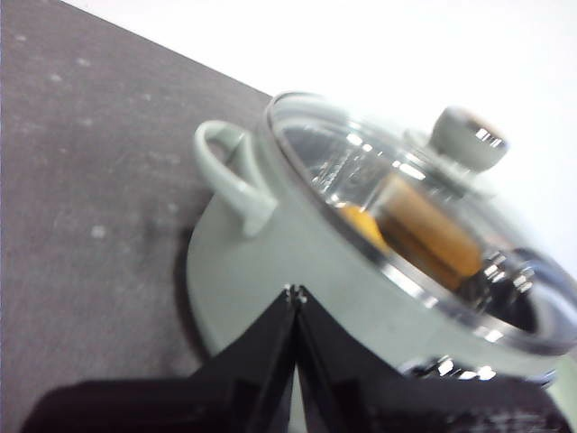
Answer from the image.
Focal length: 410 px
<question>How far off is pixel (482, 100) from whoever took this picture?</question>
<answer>Along the camera's viewing axis, pixel (482, 100) is 901 mm out.</answer>
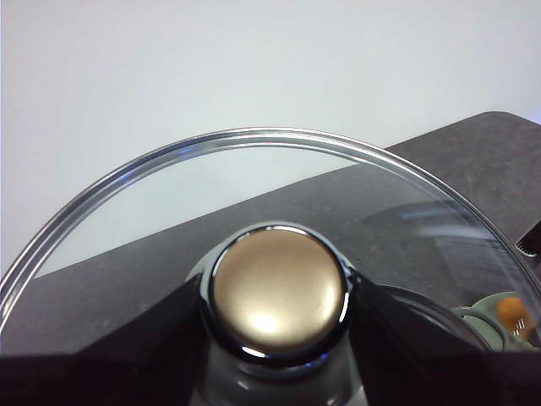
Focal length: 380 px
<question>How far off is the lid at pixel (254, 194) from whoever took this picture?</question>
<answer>Along the camera's viewing axis, the lid at pixel (254, 194) is 901 mm out.</answer>
